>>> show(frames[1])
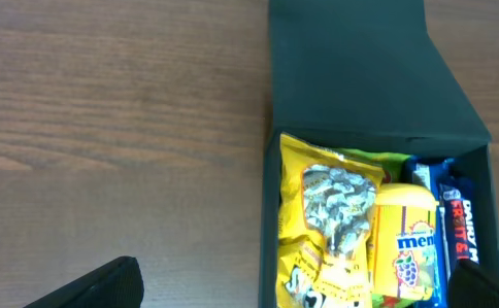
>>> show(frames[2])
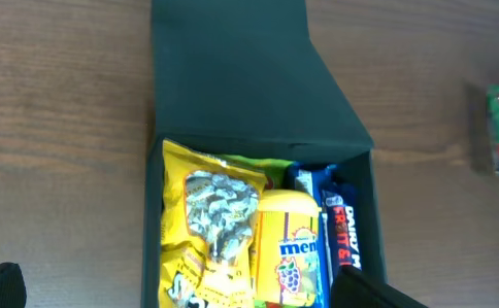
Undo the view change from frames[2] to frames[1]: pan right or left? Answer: right
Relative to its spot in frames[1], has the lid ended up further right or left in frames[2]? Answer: left
